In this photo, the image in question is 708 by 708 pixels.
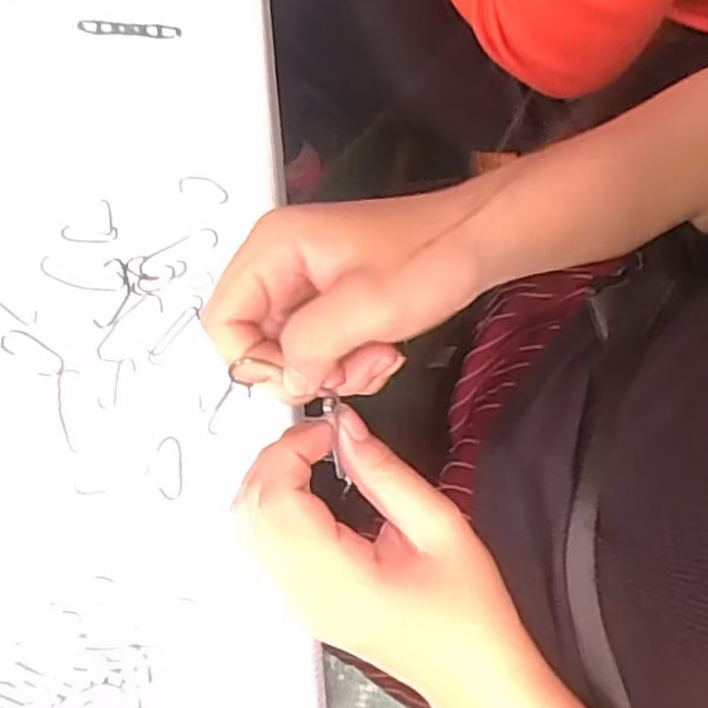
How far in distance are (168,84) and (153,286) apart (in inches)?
5.31

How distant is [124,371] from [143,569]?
0.109 m

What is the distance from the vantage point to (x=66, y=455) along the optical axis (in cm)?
40.6

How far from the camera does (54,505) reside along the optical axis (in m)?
0.401

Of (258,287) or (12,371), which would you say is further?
(12,371)

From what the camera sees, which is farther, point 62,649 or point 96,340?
point 96,340

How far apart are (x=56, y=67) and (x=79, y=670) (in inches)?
14.08

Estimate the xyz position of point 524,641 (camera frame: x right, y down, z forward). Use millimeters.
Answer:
(57, 97, 254)

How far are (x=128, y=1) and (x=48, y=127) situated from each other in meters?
0.098

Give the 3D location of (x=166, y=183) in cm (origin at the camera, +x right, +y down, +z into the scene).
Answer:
(-11.4, -10.3, 44.6)

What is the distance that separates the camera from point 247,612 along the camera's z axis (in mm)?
395

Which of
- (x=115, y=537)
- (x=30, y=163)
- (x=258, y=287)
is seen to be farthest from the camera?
(x=30, y=163)

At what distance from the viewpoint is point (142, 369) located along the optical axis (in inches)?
16.48

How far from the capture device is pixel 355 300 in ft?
0.724

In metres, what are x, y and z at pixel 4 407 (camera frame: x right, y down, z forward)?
(-0.196, 0.030, 0.412)

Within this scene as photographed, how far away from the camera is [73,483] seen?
0.403m

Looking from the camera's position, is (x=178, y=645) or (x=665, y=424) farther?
(x=178, y=645)

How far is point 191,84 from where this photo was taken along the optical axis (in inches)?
18.22

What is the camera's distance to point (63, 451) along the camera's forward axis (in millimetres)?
407

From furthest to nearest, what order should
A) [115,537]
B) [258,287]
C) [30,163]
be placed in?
[30,163] > [115,537] > [258,287]

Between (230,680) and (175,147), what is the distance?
0.305 metres

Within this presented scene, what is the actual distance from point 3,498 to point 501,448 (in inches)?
10.63

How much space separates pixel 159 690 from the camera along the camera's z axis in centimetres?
37.9
